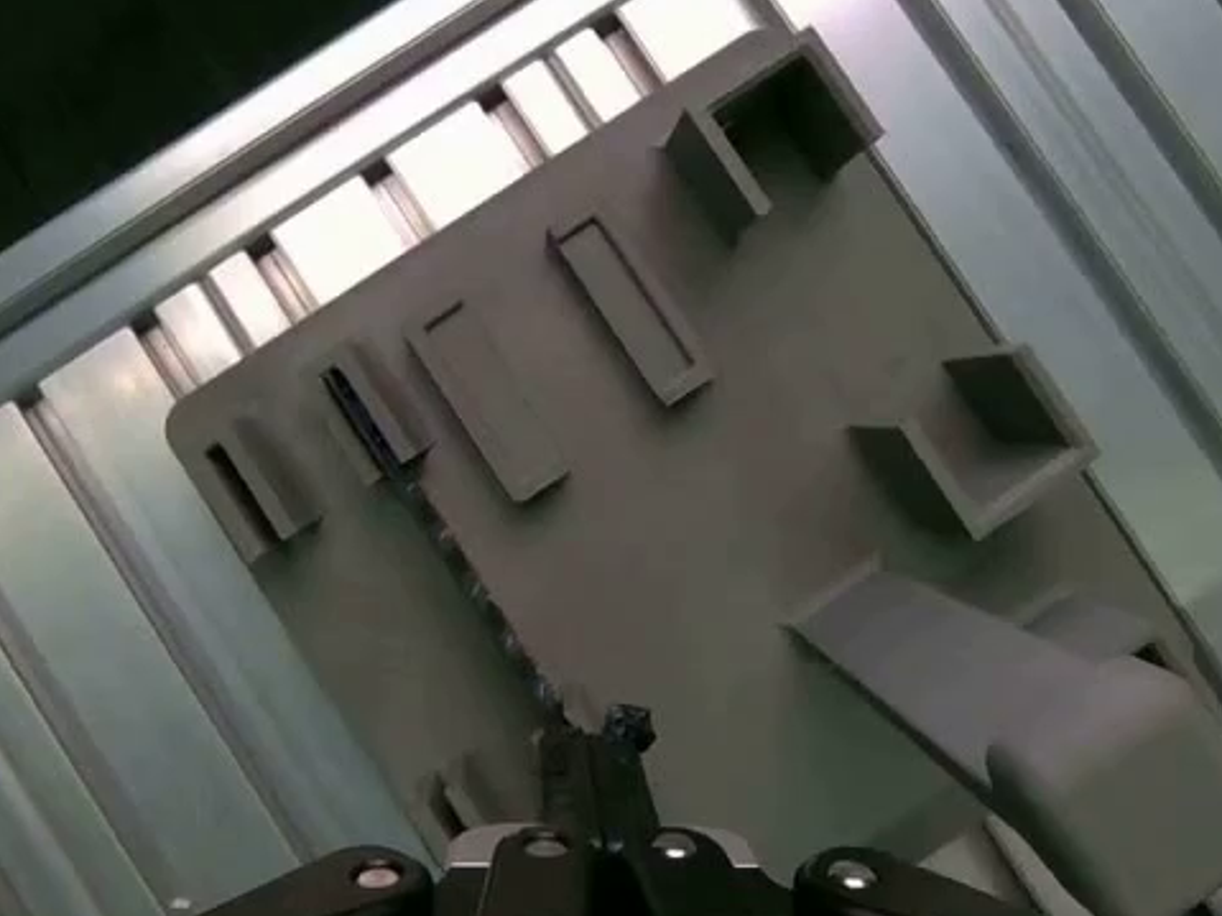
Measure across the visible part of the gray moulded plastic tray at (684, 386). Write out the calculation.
True size ≈ 20.8 cm
Edges: (477, 211), (889, 844)
Size in pixels = sqrt((889 - 477)^2 + (844 - 211)^2) = 755 px
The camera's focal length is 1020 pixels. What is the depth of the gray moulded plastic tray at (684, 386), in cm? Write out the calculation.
Distance from the camera = focal length * true size / size in pixels = 1020 * 20.8 / 755 = 28.1 cm
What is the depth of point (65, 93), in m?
1.118
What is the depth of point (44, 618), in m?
0.284
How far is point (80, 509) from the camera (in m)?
0.286
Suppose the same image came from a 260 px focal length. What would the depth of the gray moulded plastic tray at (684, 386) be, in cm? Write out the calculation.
Distance from the camera = focal length * true size / size in pixels = 260 * 20.8 / 755 = 7.2 cm
